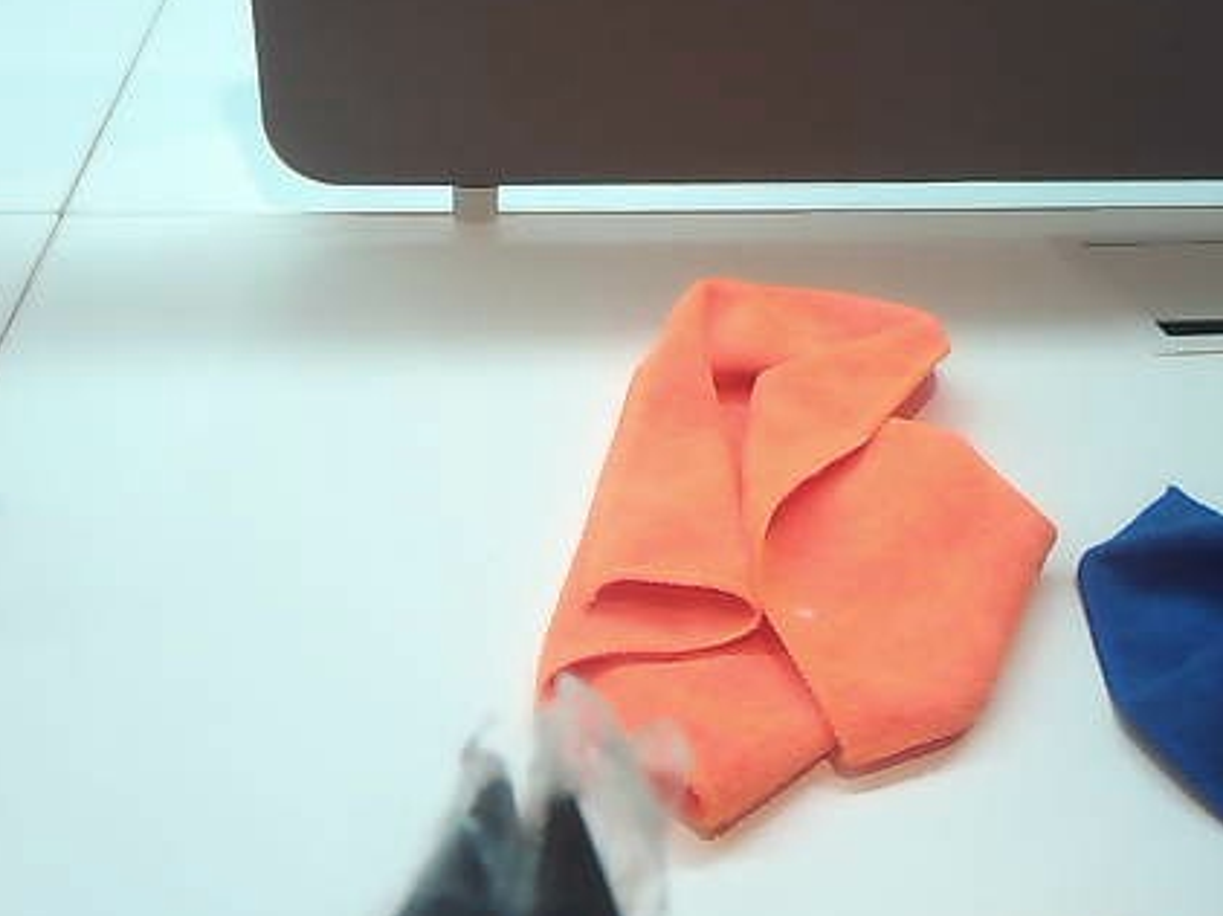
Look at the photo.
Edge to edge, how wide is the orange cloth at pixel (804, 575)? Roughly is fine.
14 cm
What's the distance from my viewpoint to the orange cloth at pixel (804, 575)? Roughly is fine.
44 cm
